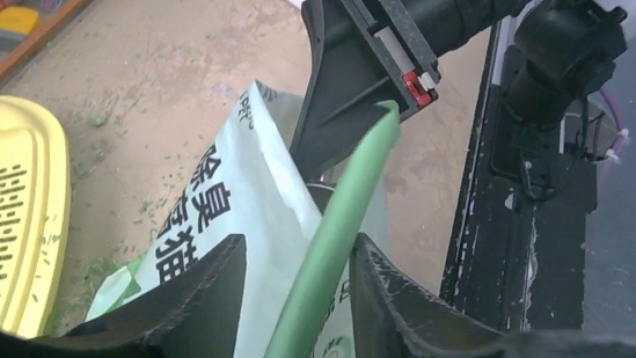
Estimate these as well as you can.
If the goal is alignment with the bag located at <248, 190>, is the correct sideways move for the gripper right or left?
[A] right
[B] left
-> [B] left
Image-space vertical direction needed to move the bag located at <248, 190> onto the litter box located at <6, 245>: up or down?
[A] up
[B] down
-> [B] down
is the litter box located at <6, 245> sitting to the right of the fingers?
[A] Yes
[B] No
-> [B] No
